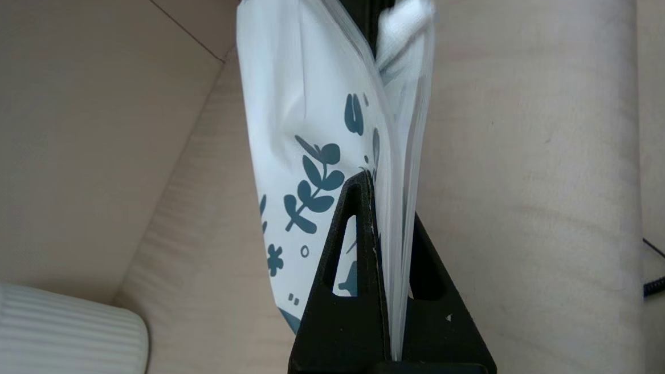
Prompt: distance camera the spot at pixel column 9, row 109
(in centimeters)
Response: 28.5

Prompt: Work out how far the spot at pixel column 166, row 195 is from the camera's viewpoint. (in centimeters)
Response: 36.3

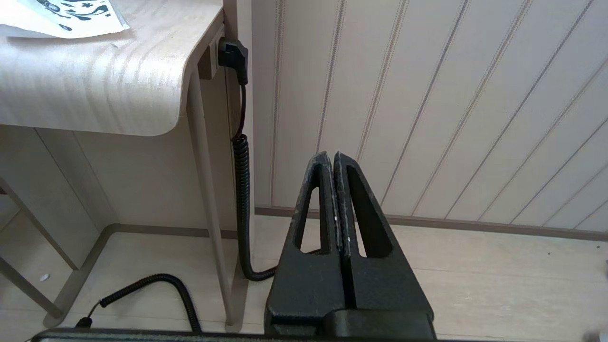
Prompt: distance camera the spot at pixel column 358, row 62
(in centimeters)
Response: 69.5

Prompt: Work out how far the spot at pixel column 290, row 151 is from the camera's viewpoint. (in centimeters)
Response: 88.4

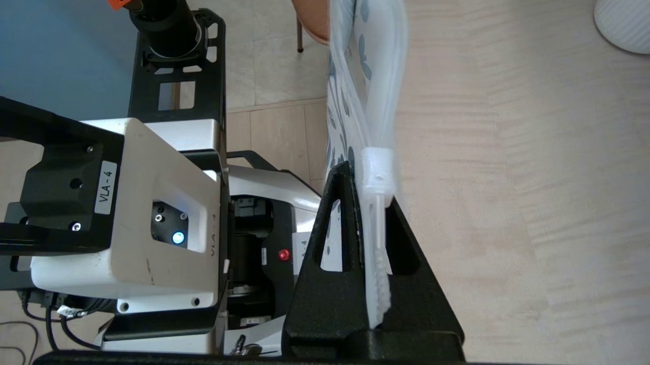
Prompt: distance camera the spot at pixel column 210, row 252
(in centimeters)
Response: 44.5

Prompt: Work out how far the spot at pixel column 599, row 244 is from the camera's viewpoint. (in centimeters)
Response: 27.1

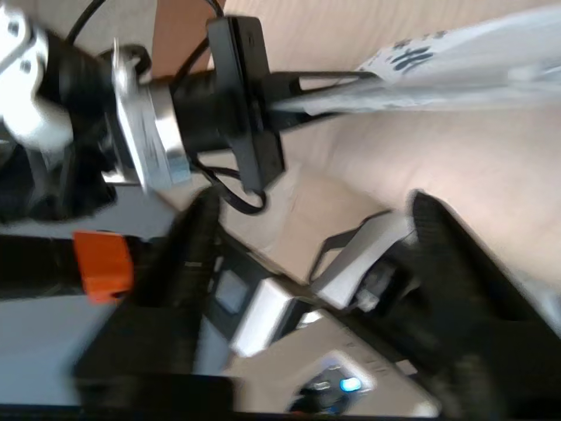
Prompt: distance camera the spot at pixel column 482, row 139
(in centimeters)
Response: 23.7

Prompt: Work out how far the spot at pixel column 499, row 114 is from the camera's viewpoint. (in centimeters)
Response: 23.1

